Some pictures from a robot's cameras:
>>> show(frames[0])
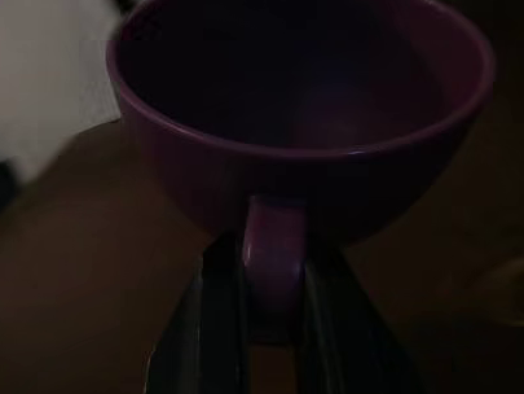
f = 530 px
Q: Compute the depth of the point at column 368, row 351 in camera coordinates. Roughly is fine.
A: 8 centimeters
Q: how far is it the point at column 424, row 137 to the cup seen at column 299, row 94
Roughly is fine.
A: 8 centimeters
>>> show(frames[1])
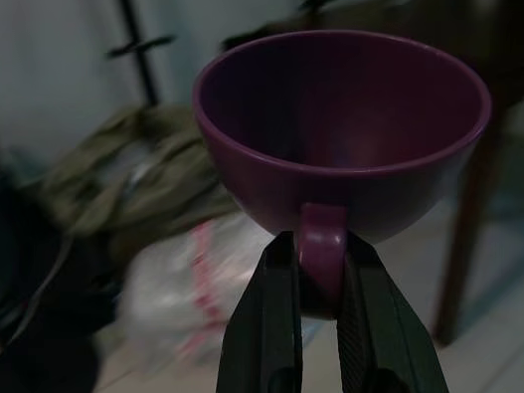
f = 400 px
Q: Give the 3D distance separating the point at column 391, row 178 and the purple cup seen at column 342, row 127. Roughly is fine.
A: 8 centimeters
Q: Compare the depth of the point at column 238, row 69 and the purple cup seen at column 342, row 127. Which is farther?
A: The purple cup seen at column 342, row 127
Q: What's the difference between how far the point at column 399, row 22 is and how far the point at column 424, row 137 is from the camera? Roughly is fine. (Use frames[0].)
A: 5 centimeters
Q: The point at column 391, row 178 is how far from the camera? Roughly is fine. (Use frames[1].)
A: 10 centimeters
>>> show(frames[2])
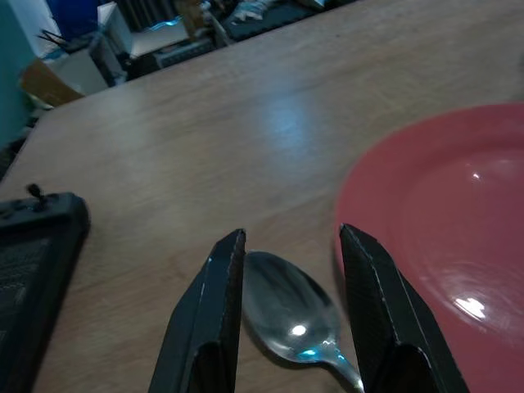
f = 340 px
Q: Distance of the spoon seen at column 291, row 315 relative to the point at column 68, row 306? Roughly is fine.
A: 16 centimeters
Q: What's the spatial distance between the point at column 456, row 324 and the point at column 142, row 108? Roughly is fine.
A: 44 centimeters
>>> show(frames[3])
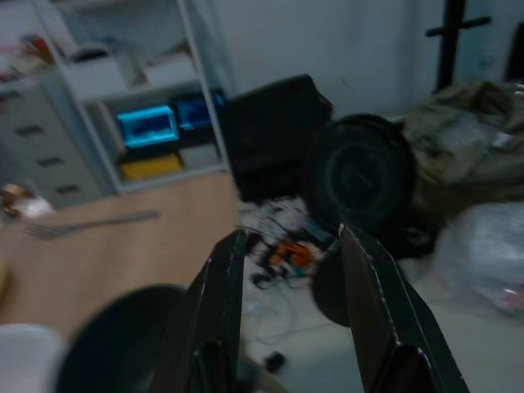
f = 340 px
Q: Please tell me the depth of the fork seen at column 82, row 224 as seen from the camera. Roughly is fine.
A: 57 centimeters
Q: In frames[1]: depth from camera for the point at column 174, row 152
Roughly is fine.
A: 106 centimeters
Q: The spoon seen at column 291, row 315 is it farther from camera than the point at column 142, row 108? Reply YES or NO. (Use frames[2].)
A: NO
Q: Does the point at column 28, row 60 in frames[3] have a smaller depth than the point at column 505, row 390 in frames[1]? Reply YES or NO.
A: NO
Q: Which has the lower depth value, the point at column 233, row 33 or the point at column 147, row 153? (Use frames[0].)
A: The point at column 147, row 153
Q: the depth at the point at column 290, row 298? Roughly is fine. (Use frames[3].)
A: 114 centimeters
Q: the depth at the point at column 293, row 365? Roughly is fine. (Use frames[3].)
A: 96 centimeters
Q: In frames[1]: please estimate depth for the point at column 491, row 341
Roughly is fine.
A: 97 centimeters
